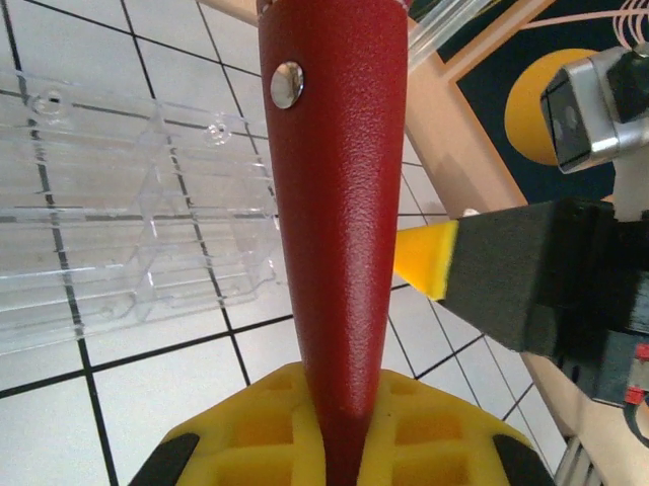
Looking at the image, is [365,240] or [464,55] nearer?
[365,240]

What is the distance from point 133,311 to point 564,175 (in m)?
0.643

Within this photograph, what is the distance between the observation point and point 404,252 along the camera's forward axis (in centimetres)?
17.6

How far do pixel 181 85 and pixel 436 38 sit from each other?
1.773 ft

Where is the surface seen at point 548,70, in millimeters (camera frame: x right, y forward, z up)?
(362, 638, 282)

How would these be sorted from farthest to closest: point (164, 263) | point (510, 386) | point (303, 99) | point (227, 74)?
point (510, 386) → point (227, 74) → point (164, 263) → point (303, 99)

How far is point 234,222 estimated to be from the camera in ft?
1.168

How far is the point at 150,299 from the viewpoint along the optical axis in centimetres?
27.1

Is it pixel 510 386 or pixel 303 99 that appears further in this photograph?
pixel 510 386

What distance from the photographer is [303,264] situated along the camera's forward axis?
2.46 inches

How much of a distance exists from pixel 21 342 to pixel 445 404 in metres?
0.233

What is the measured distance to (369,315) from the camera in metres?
0.063

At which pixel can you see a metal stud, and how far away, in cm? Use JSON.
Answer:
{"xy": [289, 83], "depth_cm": 5.7}

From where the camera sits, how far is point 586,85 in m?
0.154

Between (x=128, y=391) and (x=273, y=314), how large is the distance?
12.9cm

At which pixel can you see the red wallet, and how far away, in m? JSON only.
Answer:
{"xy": [335, 224], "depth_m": 0.059}

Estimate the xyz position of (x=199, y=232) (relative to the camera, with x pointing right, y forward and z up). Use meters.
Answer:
(-0.100, 0.325, 0.011)

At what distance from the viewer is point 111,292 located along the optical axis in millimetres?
255

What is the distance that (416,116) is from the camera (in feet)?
2.587
